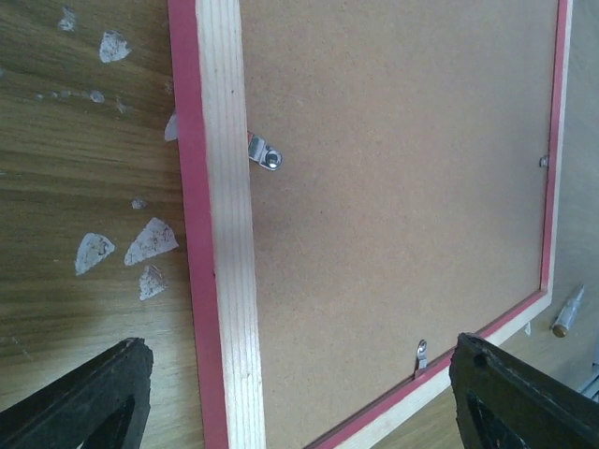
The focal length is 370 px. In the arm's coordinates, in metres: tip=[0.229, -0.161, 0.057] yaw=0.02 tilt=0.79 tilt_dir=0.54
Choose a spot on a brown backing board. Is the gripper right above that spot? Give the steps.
Brown backing board: at (404, 109)
Where the gripper would land: (244, 331)
Offset right in the image ≈ 0.105 m
Offset up in the image ≈ 0.086 m
Image right, in the arm's axes = (cos(yaw), sin(yaw)) = (cos(0.02), sin(0.02)) = (1.000, 0.020)
Image up, in the arm's axes = (-sin(yaw), cos(yaw)) = (-0.020, 1.000)
Move = offset right · image right + offset up · image up = 0.105 · (1.000, 0.020) + 0.086 · (-0.020, 1.000) = (0.103, 0.088) m
Target = tip + move = (0.229, -0.161) + (0.103, 0.088) = (0.332, -0.073) m
Length of the move = √(0.103² + 0.088²) = 0.135 m
Lined up (within 0.02 m)? 0.135 ≥ 0.02, so no
